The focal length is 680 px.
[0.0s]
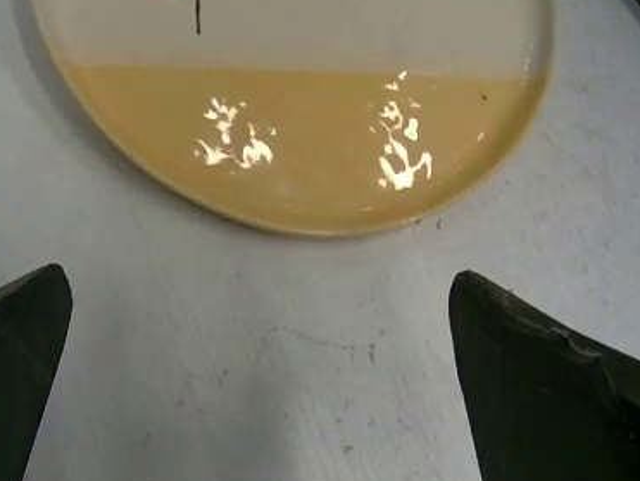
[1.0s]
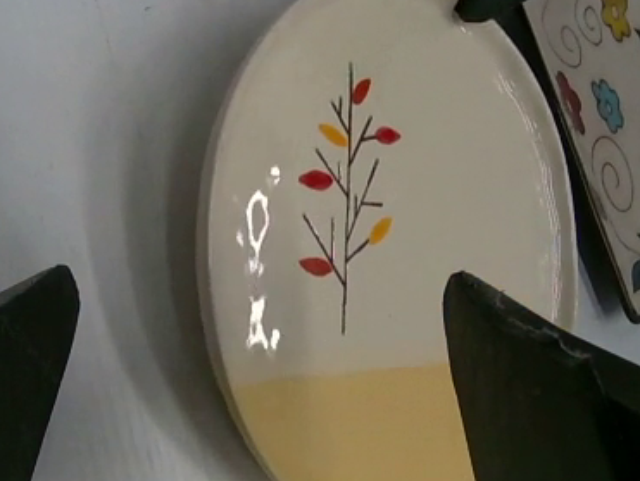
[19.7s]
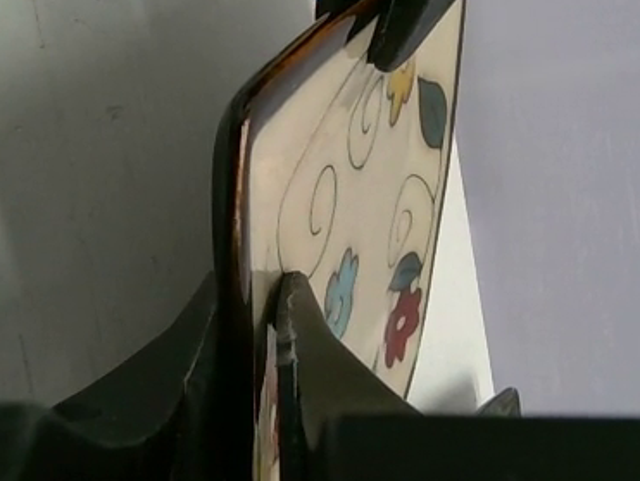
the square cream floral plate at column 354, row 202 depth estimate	19.2 cm
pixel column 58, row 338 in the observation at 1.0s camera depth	13.8 cm
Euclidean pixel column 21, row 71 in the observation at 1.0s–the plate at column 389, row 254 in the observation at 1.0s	13.9 cm
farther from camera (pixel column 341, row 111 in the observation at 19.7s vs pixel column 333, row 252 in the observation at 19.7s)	pixel column 333, row 252 in the observation at 19.7s
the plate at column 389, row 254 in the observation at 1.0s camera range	25.2 cm
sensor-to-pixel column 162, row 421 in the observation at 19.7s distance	6.9 cm
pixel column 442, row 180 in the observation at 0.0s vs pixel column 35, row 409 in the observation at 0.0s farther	pixel column 442, row 180 in the observation at 0.0s
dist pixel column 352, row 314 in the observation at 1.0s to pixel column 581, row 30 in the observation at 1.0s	29.1 cm
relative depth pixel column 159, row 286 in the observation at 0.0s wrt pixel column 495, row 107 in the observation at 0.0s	-5.3 cm
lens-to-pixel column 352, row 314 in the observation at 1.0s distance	23.5 cm
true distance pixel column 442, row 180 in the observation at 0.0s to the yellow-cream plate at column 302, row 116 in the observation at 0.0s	5.8 cm
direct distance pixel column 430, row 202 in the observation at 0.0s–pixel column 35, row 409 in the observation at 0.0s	16.1 cm
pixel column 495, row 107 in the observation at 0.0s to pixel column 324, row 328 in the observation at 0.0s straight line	11.7 cm
